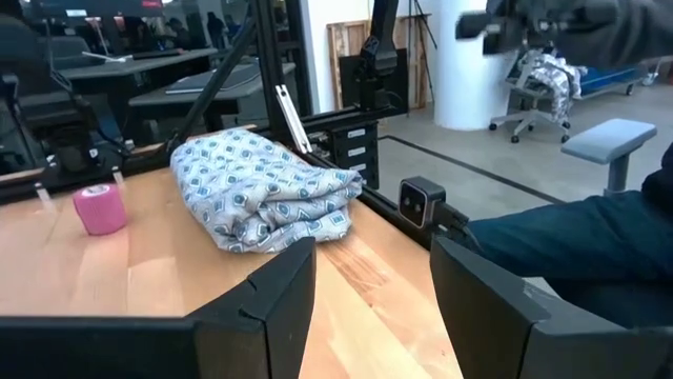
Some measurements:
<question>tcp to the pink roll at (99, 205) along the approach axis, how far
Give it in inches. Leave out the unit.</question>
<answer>11.3</answer>
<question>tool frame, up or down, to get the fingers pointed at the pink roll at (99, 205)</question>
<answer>down</answer>
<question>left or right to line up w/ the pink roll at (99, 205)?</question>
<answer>left</answer>
